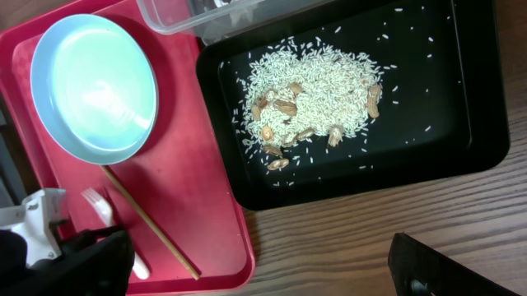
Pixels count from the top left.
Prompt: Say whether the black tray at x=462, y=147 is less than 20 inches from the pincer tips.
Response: Yes

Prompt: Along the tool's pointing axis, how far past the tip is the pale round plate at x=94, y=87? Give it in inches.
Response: 10.9 inches

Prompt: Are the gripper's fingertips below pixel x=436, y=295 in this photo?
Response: No

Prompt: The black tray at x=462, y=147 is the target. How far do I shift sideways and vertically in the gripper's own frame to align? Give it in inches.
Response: Right by 8.3 inches, then down by 1.8 inches

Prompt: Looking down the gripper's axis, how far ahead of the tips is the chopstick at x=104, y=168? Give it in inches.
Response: 10.0 inches

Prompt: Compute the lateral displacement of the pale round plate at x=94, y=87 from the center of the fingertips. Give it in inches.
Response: Left by 8.7 inches

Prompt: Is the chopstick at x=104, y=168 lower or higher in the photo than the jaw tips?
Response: Higher

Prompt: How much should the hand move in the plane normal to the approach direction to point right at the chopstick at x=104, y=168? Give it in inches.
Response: Left by 8.7 inches, then down by 4.4 inches

